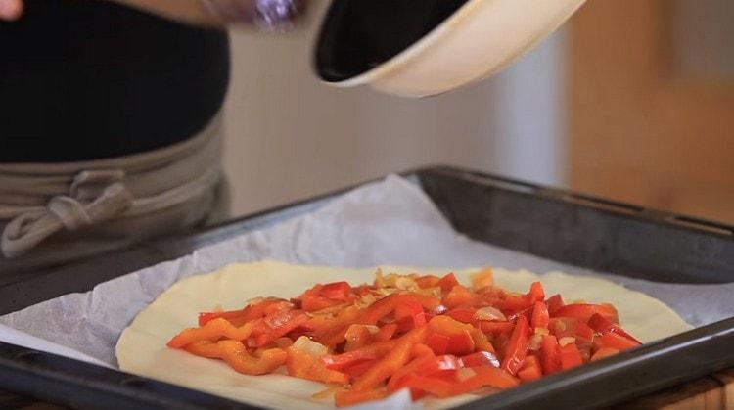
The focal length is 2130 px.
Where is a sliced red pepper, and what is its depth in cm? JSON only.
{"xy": [463, 386], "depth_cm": 100.7}
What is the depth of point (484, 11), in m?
0.96
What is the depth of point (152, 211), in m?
1.25
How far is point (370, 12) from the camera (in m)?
1.04
